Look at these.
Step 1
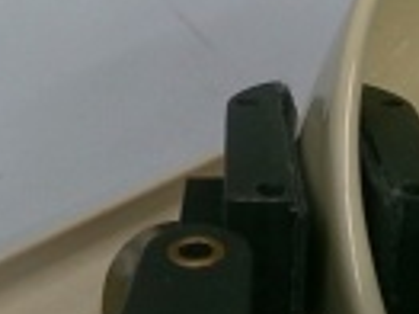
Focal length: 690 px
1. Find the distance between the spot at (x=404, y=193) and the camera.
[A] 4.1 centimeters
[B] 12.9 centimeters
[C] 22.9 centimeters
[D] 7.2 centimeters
[D]
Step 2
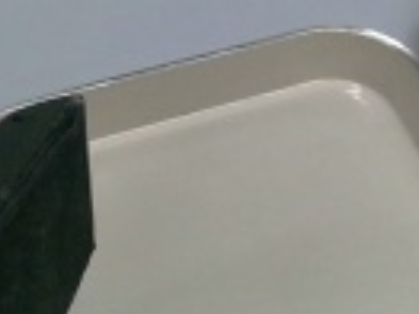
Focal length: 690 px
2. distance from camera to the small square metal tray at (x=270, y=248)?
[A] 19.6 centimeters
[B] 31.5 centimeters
[A]
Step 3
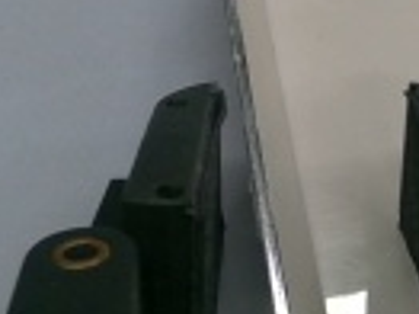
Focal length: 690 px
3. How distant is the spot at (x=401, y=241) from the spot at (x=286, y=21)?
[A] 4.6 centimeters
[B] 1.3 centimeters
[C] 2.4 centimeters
[A]
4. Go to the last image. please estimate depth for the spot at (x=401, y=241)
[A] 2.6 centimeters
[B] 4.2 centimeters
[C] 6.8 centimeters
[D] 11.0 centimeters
[D]
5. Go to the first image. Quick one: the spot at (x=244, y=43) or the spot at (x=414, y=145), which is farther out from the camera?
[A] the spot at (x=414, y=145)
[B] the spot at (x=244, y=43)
[B]
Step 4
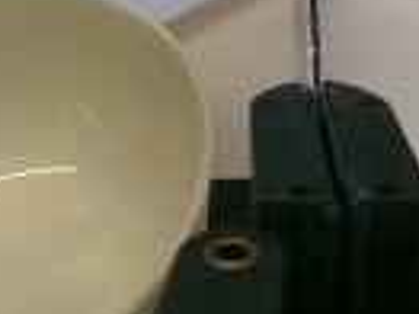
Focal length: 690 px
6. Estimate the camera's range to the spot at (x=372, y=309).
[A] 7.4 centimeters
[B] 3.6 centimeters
[A]
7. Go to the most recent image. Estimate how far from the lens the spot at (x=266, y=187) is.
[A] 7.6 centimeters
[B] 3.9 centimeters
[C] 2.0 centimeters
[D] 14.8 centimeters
[A]
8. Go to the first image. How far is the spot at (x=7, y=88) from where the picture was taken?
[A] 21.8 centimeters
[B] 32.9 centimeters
[A]
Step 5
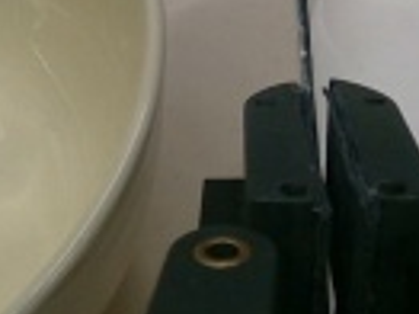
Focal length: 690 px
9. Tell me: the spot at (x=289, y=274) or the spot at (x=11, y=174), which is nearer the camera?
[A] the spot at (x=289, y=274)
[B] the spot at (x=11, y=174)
[A]
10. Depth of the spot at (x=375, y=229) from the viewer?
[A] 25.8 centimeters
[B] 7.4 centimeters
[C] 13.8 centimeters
[B]
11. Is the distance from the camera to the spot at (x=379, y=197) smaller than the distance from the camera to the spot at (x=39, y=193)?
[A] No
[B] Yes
[B]
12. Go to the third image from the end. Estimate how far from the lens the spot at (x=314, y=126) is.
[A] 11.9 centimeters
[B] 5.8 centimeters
[A]
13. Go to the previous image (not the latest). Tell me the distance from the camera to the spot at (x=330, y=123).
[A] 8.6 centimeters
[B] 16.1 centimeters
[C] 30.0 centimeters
[A]
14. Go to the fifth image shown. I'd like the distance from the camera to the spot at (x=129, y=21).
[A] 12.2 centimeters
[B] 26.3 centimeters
[A]
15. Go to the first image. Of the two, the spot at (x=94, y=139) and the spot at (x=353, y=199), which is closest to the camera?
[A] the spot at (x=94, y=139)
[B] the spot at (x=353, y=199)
[B]
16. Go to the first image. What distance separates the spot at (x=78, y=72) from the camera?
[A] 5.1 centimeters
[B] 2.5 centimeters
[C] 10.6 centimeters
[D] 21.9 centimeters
[D]
